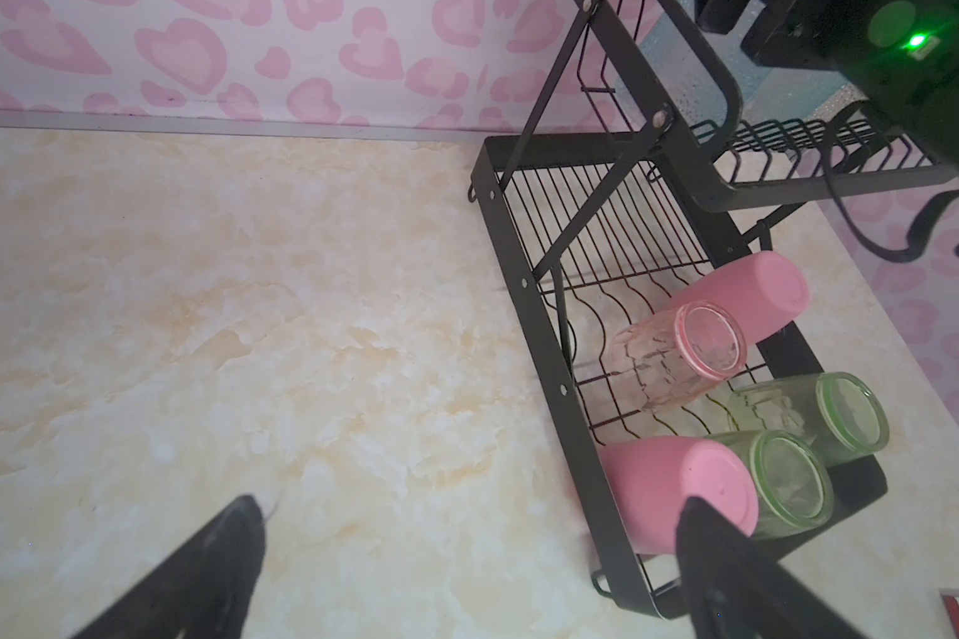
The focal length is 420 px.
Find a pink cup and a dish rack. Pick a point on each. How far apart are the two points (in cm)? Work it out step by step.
Pink cup: at (659, 470), depth ≈ 28.8 cm
Dish rack: at (604, 190), depth ≈ 28.3 cm
Difference across the image ≈ 18.2 cm
Depth difference = 28.8 − 28.3 = 0.5 cm
Distance = √(difference across the image² + depth difference²) = √(18.2² + 0.5²) = 18.2 cm
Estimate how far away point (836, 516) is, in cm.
36.7
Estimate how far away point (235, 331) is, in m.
0.359
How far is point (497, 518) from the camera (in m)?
0.349
